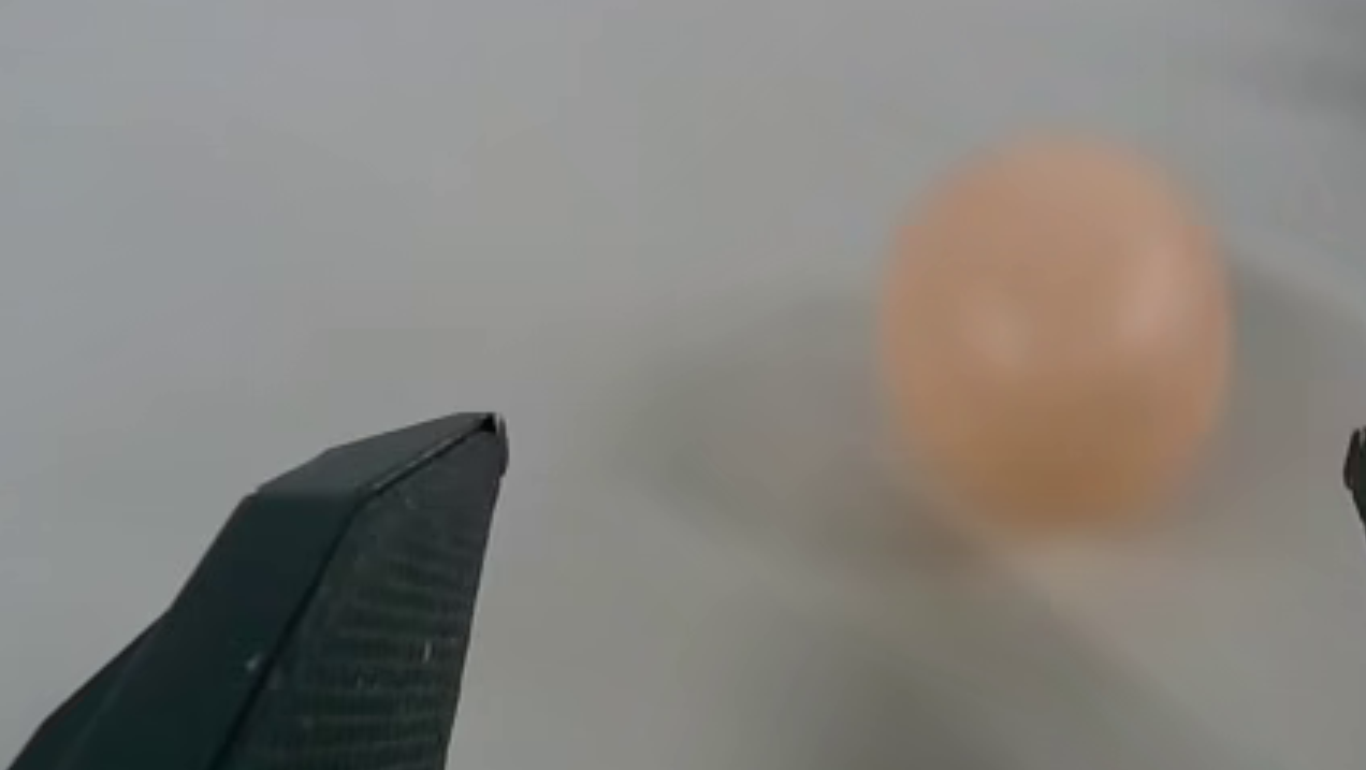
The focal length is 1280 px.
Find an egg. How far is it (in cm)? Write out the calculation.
Pixel: (1055, 330)
Opposite edges: (881, 336), (1232, 336)
Span in the image = 1232 − 881 = 351 px
Physical span ≈ 4.2 cm
Distance from the camera = focal length × physical span / span in the image = 1280 × 4.2 / 351 = 15.3 cm
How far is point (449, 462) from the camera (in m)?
0.09
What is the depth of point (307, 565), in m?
0.07
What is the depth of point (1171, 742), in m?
0.13
